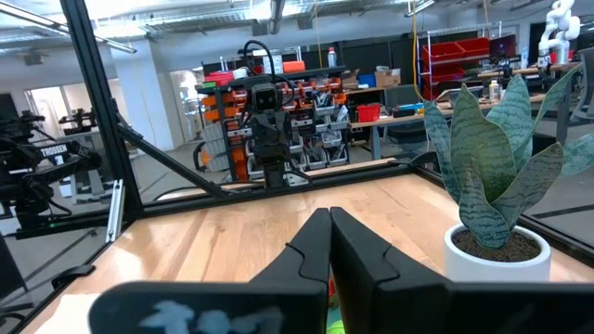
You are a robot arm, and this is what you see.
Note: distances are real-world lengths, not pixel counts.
straight-line distance point (368, 69) to point (264, 197): 362.7 centimetres
depth excess of point (443, 77) over point (432, 118): 344.2 centimetres
point (436, 265)–point (403, 285) distance: 40.2 centimetres
point (403, 285) distance to camera: 5.5 centimetres
depth excess of point (122, 62) over point (436, 265): 453.3 centimetres
point (368, 69) distance to camera: 396.2 centimetres
point (264, 197) z-depth: 77.0 centimetres
distance between point (432, 118) and point (443, 77): 398.3 centimetres
